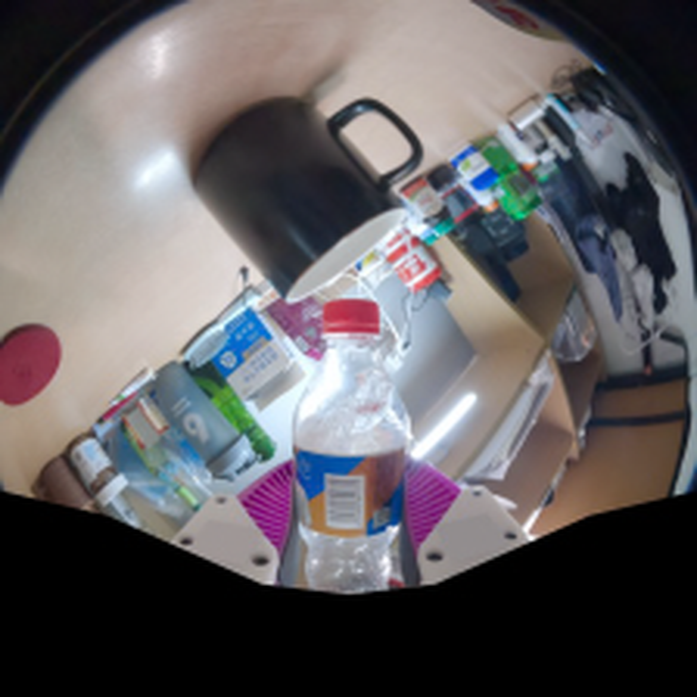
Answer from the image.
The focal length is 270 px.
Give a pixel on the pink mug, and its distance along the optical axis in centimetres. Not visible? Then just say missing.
missing
When you look at this picture and think about how far things are from the camera, which would you say is nearer, point (284, 182) or point (241, 402)?
point (284, 182)
How far into the scene is the black mug at (287, 178), counting from the camera (centimetres)? Digits only. Not visible? Then just say missing.
10.6
